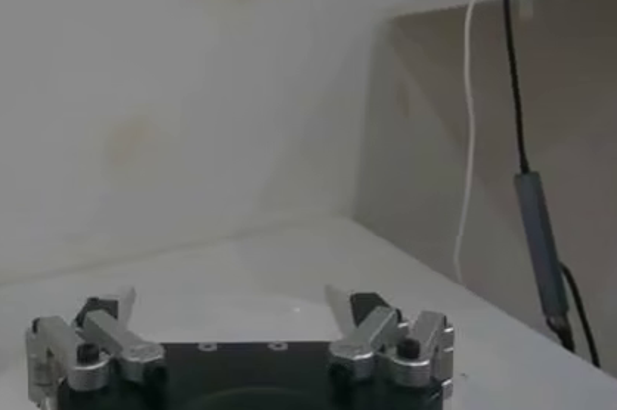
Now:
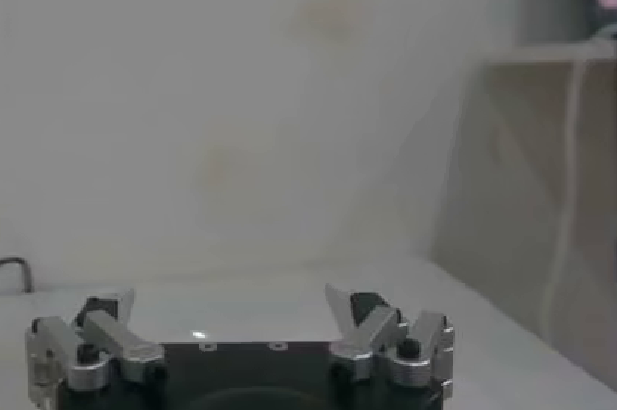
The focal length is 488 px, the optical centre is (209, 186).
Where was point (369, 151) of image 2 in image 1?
[281, 112]
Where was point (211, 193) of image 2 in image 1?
[121, 170]
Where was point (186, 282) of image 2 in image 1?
[104, 267]
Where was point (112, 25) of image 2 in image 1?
out of view
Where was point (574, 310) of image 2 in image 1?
[485, 250]
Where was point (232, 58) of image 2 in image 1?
[128, 23]
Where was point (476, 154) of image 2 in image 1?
[384, 107]
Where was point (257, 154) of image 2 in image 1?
[166, 124]
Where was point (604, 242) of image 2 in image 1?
[506, 183]
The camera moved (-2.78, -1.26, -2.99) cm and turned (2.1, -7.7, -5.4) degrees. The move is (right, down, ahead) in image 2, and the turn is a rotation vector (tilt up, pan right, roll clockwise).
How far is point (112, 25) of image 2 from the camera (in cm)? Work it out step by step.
Same point in image 1: out of view, so can't triangulate
Depth by eye ≈ 57.8 cm
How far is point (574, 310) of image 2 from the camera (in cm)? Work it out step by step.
Same point in image 1: (485, 250)
Lens distortion: too large to triangulate
Depth by eye ≈ 71.5 cm
